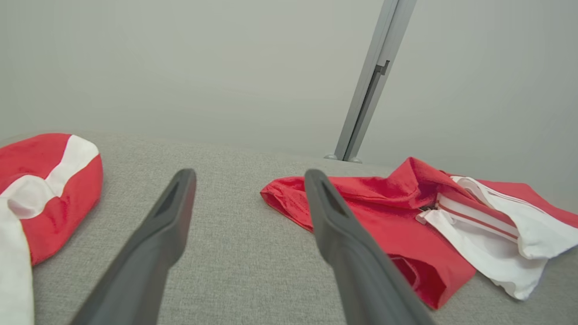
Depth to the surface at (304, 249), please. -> Approximately 274 millimetres
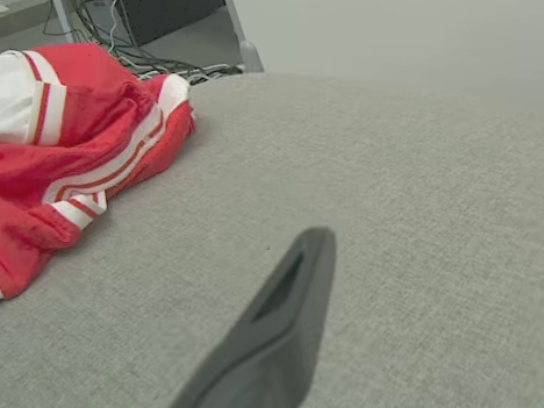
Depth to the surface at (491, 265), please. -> Approximately 240 millimetres
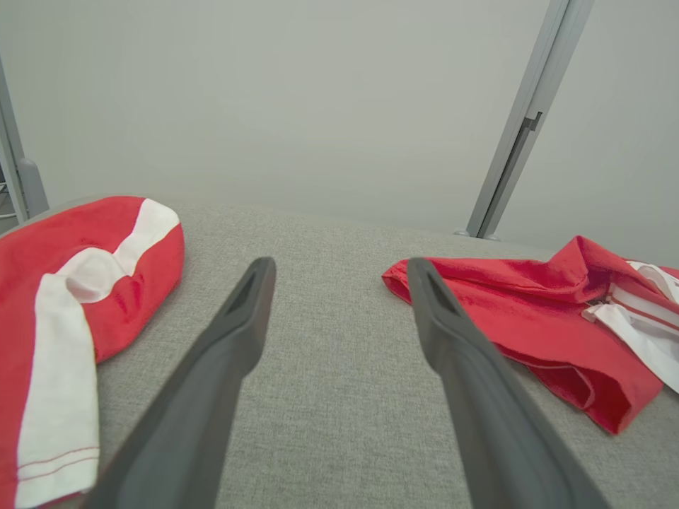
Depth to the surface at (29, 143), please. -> Approximately 727 millimetres
